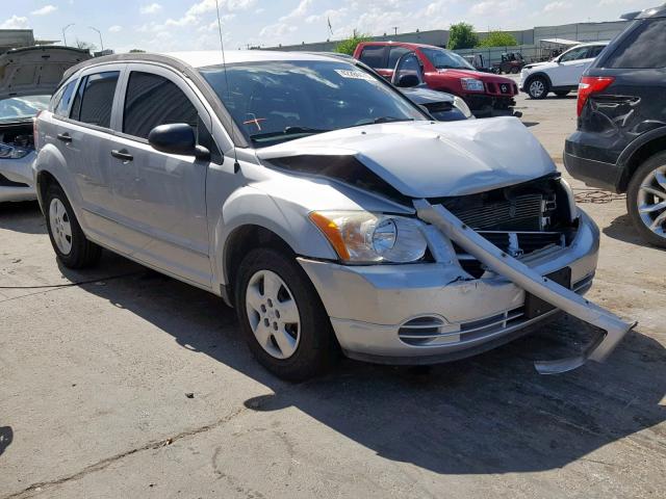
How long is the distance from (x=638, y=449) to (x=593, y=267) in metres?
1.26

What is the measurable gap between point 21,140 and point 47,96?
3.93 ft

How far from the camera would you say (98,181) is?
5359mm

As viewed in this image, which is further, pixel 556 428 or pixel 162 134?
pixel 162 134

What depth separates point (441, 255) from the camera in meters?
3.41

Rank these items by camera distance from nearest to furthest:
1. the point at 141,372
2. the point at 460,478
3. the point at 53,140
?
the point at 460,478 < the point at 141,372 < the point at 53,140

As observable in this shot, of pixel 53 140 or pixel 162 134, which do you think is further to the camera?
pixel 53 140

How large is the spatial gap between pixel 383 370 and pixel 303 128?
1519 millimetres

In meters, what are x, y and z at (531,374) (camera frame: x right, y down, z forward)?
(1.04, 0.66, 3.84)

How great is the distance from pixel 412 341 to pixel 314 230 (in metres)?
0.70

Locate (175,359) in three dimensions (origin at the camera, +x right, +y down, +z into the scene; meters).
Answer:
(-0.95, 0.66, 4.38)

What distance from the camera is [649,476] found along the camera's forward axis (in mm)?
2900

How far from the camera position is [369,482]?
2.97 m

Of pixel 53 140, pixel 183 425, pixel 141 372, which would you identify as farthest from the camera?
pixel 53 140

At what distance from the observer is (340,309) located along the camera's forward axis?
345 centimetres

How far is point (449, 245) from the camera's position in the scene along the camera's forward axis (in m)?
3.44

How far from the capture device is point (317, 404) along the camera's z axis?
12.0 ft

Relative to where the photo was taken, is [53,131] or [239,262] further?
[53,131]

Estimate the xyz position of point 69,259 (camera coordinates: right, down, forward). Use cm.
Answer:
(-227, 9, 626)

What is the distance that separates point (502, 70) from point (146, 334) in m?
54.0

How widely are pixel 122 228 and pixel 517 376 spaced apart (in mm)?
2940

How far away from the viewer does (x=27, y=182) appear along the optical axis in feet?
28.4

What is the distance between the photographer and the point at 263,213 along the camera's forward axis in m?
3.75
